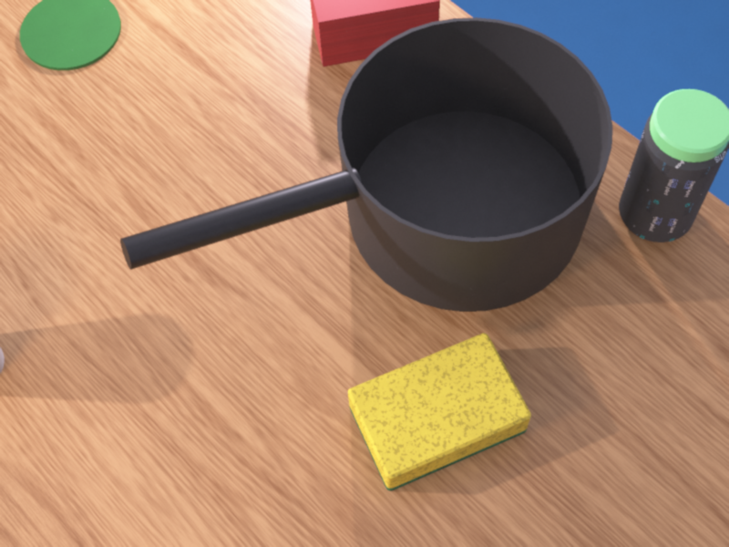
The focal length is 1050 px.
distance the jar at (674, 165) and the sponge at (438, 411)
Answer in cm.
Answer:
24.3
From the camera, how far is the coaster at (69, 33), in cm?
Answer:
96.1
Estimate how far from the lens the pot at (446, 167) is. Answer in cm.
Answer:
87.9
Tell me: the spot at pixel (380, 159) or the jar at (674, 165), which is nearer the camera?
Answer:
jar at (674, 165)
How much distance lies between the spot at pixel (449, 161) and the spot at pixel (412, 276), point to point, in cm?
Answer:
13.7
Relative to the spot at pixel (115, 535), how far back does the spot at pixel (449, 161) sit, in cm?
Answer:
13.7
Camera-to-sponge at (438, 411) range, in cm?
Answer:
74.6
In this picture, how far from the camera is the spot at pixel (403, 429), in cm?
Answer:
74.0
